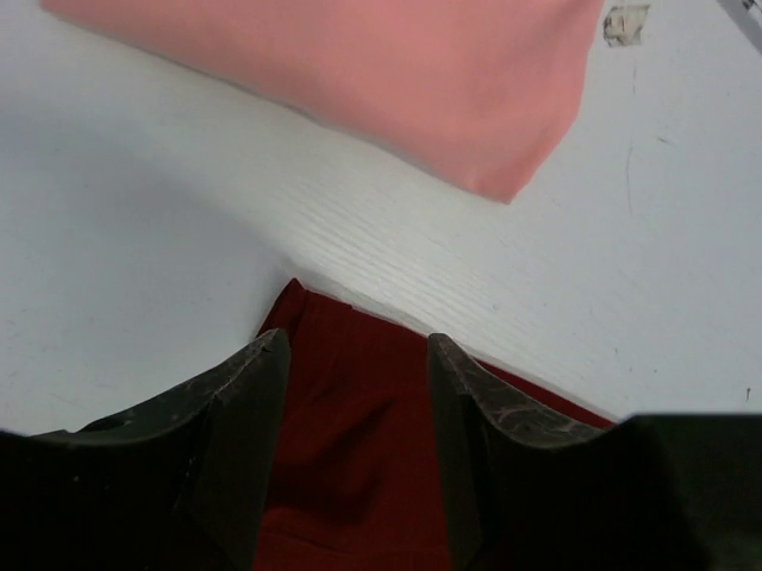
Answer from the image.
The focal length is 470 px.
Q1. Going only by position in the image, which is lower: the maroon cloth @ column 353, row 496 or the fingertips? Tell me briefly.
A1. In the image, the maroon cloth @ column 353, row 496 appears lower than the fingertips.

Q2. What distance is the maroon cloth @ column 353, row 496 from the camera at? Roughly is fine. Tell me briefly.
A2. Approximately 26 cm.

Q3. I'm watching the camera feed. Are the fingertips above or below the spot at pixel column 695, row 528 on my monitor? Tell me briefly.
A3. The fingertips appear above the spot at pixel column 695, row 528 in the picture.

